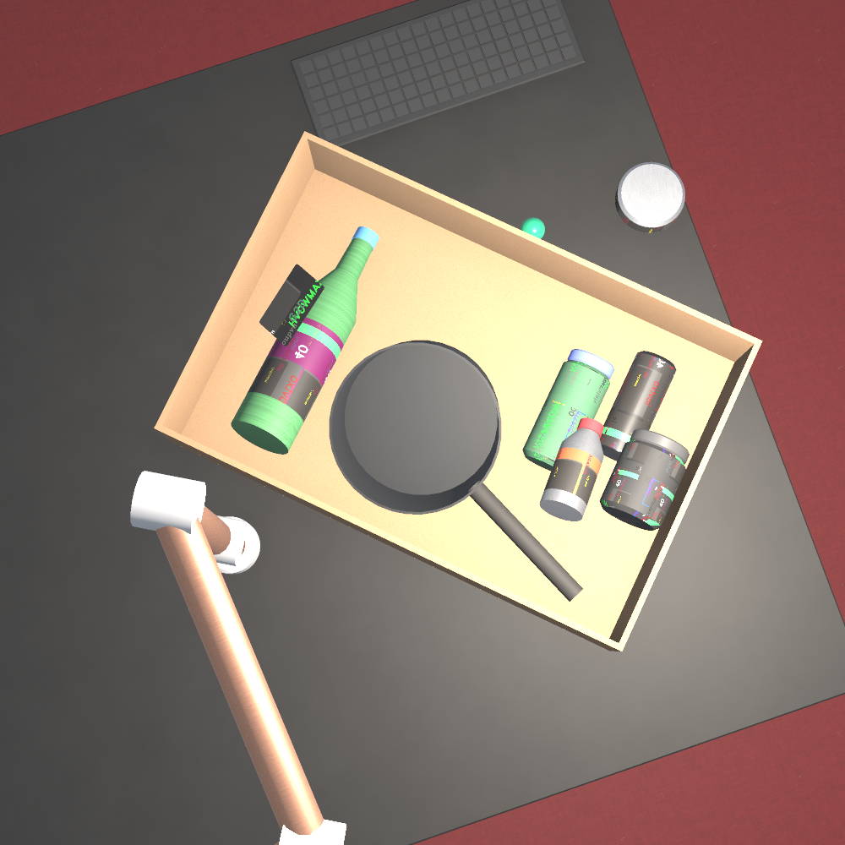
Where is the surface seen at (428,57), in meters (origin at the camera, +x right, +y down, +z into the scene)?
(0.008, -0.469, 1.914)

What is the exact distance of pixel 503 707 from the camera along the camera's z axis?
1811 mm

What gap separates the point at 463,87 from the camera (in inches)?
75.23

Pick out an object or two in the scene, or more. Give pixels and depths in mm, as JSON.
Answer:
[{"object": "pot", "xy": [427, 439], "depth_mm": 1830}, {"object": "can", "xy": [650, 197], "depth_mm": 1866}]

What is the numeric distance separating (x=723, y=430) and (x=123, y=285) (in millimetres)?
777

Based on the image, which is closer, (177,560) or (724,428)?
(177,560)

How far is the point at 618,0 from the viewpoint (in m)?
2.788

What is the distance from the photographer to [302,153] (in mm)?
1805

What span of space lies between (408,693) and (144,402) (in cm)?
48.8

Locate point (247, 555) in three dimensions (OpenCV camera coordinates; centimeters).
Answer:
(-21.2, 16.1, 180.5)

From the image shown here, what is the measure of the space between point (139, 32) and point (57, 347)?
1.108m

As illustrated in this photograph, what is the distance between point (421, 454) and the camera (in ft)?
6.011

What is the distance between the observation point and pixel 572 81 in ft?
6.318

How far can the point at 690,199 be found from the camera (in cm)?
273.1

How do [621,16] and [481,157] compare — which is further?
[621,16]

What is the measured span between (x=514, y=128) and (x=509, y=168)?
5.4 centimetres

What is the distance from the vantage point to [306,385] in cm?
176.4

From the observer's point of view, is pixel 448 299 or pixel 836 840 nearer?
pixel 448 299
